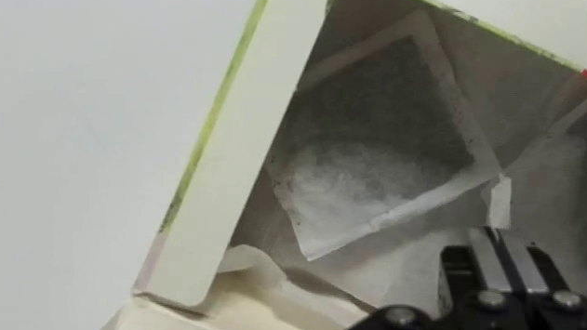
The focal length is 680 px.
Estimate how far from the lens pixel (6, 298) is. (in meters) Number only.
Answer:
0.340
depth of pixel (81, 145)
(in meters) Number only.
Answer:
0.327
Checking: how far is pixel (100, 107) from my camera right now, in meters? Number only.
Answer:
0.324
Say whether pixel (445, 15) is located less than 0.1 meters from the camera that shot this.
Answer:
No.
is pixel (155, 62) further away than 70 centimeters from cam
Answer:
No.
